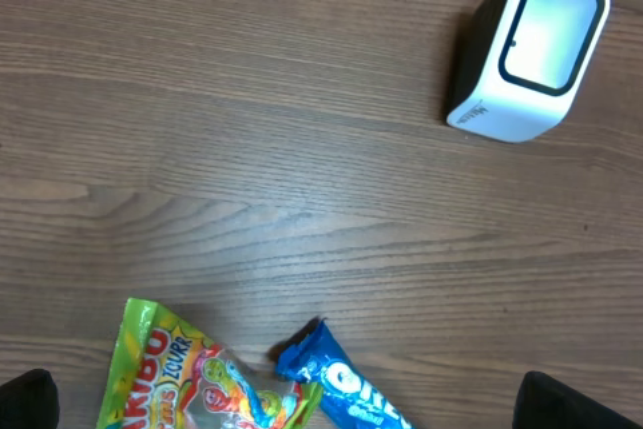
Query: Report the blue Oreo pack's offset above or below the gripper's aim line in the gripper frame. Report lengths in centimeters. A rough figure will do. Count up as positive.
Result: -22
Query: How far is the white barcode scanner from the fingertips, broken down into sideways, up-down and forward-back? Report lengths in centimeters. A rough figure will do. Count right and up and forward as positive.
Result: (20, 7, 31)
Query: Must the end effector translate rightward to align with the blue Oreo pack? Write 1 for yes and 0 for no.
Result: 1
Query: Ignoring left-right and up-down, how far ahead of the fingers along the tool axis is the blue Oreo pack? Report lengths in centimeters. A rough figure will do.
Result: 18
